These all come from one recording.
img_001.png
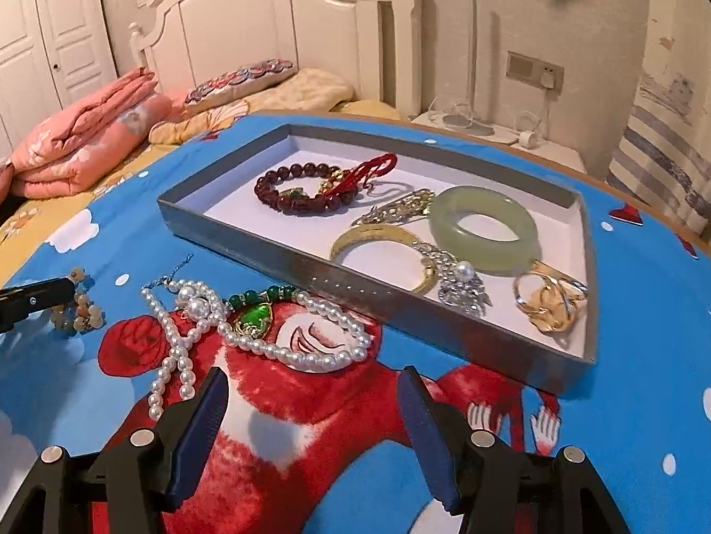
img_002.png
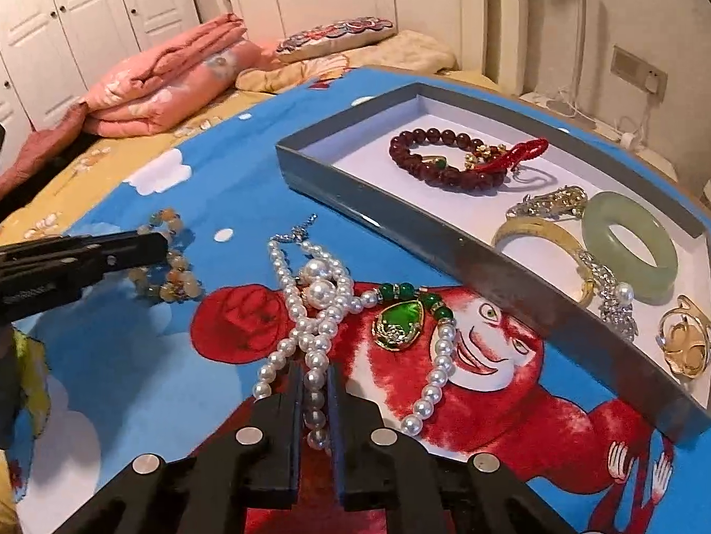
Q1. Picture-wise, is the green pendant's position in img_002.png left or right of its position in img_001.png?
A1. right

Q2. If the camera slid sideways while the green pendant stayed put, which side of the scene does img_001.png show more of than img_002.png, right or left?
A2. right

